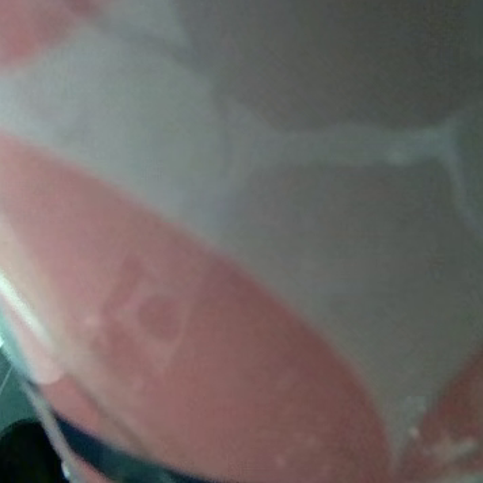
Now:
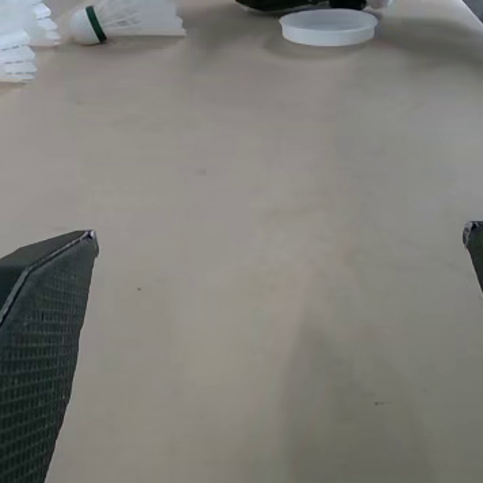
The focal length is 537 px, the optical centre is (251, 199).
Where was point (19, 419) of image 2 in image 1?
on the gripper
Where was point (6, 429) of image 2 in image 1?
on the gripper
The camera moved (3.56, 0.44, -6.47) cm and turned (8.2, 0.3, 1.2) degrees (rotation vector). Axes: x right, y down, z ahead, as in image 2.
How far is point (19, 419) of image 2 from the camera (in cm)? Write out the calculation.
Same point in image 1: it moves with the camera, so can't triangulate
Depth: about 6.7 cm
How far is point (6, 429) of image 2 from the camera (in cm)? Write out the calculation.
Same point in image 1: it moves with the camera, so can't triangulate
Depth: about 6.4 cm
